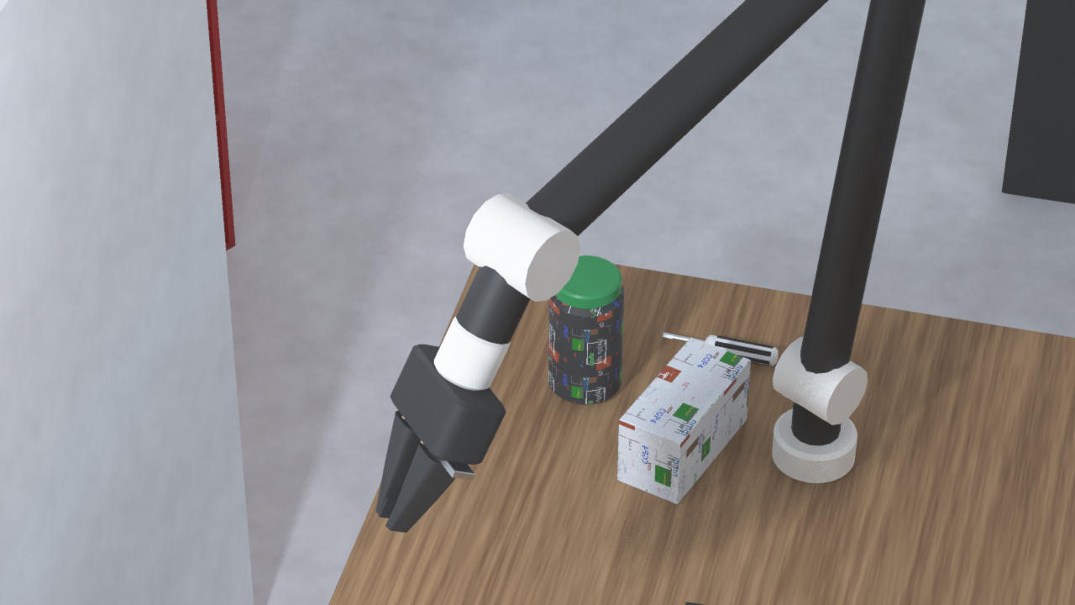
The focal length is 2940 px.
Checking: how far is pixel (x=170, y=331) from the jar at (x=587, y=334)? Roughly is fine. approx. 0.5 m
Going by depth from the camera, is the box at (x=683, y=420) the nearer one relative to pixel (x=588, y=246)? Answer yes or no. yes
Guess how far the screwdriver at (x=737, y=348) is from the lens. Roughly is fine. approx. 2.8 m
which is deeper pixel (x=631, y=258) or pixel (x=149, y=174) pixel (x=631, y=258)
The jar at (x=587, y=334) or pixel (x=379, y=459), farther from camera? pixel (x=379, y=459)
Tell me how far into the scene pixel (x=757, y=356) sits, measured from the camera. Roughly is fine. approx. 2.8 m
